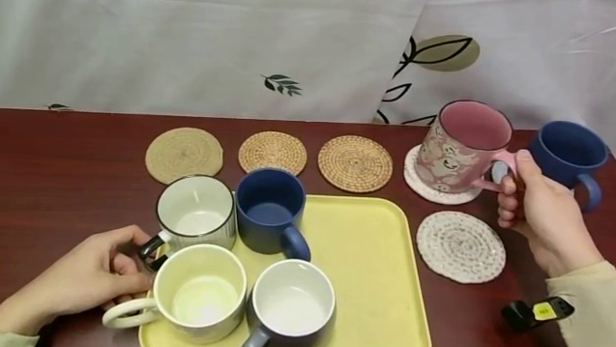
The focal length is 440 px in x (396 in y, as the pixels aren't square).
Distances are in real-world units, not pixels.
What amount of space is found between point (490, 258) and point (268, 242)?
0.877 ft

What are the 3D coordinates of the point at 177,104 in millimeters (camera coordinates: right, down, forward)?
(-198, -114, 652)

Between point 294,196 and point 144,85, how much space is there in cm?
28.5

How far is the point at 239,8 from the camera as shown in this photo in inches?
19.46

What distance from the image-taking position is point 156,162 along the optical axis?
2.000ft

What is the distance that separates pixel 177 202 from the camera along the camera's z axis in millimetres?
490

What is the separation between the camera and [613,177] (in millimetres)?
662

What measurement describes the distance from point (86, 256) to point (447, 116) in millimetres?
444

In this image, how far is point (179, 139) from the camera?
0.635 m

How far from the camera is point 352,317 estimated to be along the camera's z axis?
52.9 cm

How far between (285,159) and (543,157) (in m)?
0.327

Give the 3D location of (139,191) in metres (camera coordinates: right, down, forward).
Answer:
(-0.223, 0.027, 0.582)

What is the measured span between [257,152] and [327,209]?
0.135m

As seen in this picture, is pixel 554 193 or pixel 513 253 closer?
pixel 554 193

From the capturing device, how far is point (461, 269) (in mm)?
571

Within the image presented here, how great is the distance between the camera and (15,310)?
0.415 m

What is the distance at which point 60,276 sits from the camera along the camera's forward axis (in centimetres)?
44.0

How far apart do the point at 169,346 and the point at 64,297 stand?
123 millimetres

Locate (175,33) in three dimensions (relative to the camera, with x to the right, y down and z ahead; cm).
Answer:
(-16.5, -19.2, 52.3)
